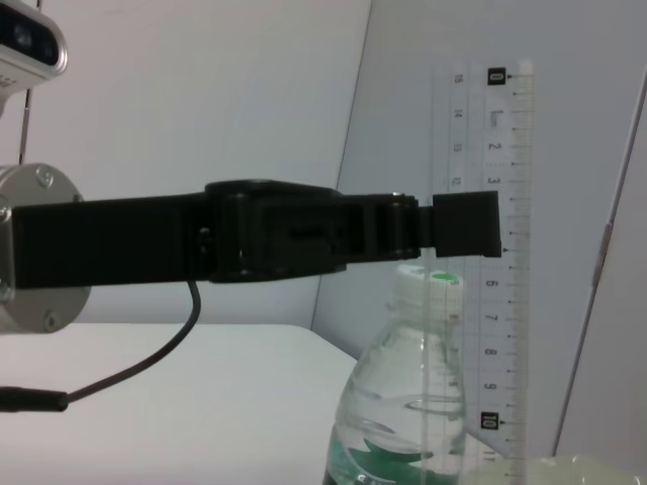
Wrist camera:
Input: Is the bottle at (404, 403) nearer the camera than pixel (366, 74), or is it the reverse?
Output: The bottle at (404, 403).
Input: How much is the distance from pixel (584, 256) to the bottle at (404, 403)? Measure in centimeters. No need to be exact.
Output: About 28 cm.
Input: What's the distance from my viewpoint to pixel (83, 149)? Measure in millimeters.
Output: About 636 mm.
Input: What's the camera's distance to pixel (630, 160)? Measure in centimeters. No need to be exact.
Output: About 45 cm.
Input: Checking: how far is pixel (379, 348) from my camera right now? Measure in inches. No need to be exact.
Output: About 11 in.
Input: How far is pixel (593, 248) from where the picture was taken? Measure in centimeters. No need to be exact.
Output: About 47 cm.
